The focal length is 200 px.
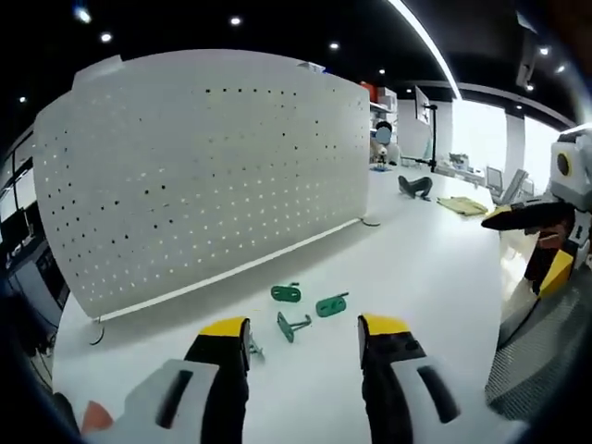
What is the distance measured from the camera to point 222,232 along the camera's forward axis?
11.80 inches

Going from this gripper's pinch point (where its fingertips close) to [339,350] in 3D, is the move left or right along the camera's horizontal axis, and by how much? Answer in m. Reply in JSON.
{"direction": "right", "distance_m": 0.048}

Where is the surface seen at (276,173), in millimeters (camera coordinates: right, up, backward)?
(-43, 92, -328)

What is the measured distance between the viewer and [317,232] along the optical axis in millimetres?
445

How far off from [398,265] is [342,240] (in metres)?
0.140

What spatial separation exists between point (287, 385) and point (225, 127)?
340mm

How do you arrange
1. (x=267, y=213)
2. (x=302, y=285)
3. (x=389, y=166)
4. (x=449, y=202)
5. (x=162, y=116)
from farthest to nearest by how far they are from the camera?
(x=389, y=166)
(x=449, y=202)
(x=267, y=213)
(x=302, y=285)
(x=162, y=116)

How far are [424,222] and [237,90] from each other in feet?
1.911

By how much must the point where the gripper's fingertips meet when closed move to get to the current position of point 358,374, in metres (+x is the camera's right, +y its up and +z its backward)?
(0.065, -0.111, -0.038)

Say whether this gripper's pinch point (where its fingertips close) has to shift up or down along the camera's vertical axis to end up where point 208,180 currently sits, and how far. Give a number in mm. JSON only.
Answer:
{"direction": "up", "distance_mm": 118}

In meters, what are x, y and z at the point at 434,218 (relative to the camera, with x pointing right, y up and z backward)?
(0.441, 0.026, -0.539)

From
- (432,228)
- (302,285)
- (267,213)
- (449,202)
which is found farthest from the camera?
(449,202)

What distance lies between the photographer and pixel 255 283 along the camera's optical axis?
313 mm

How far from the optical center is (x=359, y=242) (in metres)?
0.424

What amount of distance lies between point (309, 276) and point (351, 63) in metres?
4.370

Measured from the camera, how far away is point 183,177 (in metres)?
0.233

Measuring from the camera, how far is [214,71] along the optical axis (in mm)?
196

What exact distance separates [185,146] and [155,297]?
0.246 m

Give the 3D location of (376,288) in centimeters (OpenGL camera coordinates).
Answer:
(12.3, -10.0, -29.1)

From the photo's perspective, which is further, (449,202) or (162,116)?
(449,202)

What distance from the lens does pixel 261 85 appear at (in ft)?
0.819

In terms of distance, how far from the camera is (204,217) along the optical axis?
0.273 meters

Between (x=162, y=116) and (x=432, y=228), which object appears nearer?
(x=162, y=116)

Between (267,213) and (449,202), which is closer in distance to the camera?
(267,213)

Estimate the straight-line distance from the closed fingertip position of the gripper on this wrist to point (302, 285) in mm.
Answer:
189

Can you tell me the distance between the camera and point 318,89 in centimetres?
31.5
